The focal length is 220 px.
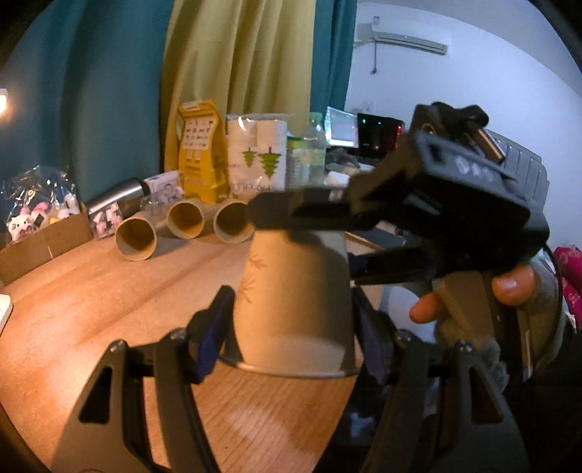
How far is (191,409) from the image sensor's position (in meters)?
0.042

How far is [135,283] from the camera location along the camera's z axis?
0.250 metres

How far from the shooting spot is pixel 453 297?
96 millimetres

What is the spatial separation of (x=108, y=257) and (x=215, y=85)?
1.889ft

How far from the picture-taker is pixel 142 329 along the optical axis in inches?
7.44

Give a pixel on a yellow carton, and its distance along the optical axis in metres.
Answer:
(202, 152), 0.487 metres

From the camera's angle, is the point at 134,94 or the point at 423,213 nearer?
the point at 423,213

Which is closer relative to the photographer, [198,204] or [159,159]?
[198,204]

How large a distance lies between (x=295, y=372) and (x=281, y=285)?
0.120ft

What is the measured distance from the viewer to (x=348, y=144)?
1.668 metres

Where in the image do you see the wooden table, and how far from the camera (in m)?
(109, 309), 0.197 m

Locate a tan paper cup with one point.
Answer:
(294,298)

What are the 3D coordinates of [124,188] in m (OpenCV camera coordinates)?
(-0.375, -0.109, 0.399)

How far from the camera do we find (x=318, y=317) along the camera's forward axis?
85mm

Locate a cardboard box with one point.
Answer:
[43,240]

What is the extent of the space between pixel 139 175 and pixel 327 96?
1159 millimetres

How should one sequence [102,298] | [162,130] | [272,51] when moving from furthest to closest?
[272,51] → [162,130] → [102,298]

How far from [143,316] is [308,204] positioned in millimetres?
236

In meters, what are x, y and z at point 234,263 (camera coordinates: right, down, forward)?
(-0.082, 0.040, 0.326)

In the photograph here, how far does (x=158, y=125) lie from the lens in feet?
1.513

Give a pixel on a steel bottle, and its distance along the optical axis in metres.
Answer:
[116,198], 0.374 metres

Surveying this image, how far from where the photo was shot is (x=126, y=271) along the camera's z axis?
269mm
